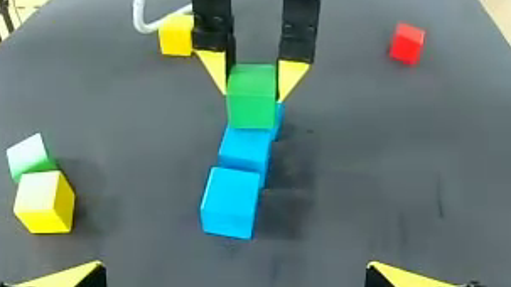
<question>Would a finger opening of 0.01 meters be too small for the green cube at (250, 83)?</question>
<answer>yep</answer>
<question>Horizontally in the photo, is the path from the yellow cube at (44, 205) to the green cube at (250, 83) to the right or to the left?</question>
<answer>right</answer>
<question>If the fingers spread to 0.02 meters, is the end blue cube at (231, 193) narrow enough for them?</question>
<answer>nope</answer>
<question>Where the end blue cube at (231, 193) currently is, that's where the yellow cube at (44, 205) should go; what's the move in the camera's left/right, up/down and forward/back directions? Roughly is fine.</question>
<answer>0.11 meters right, then 0.01 meters up, then 0.01 meters forward</answer>
<question>is the green cube at (250, 83) down or up from the end blue cube at (231, 193) in the photo? one word answer</question>
<answer>up</answer>
